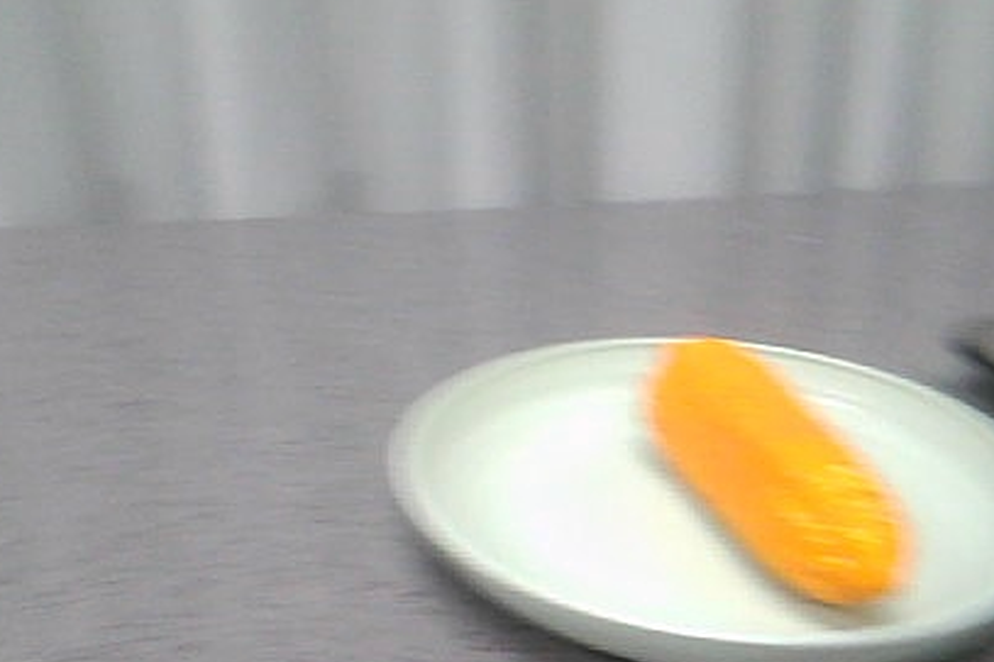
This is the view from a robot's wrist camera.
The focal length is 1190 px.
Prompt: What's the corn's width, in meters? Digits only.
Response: 0.043

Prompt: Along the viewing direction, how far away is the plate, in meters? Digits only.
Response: 0.410

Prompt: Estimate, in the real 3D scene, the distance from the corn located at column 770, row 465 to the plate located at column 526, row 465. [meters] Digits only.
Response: 0.098

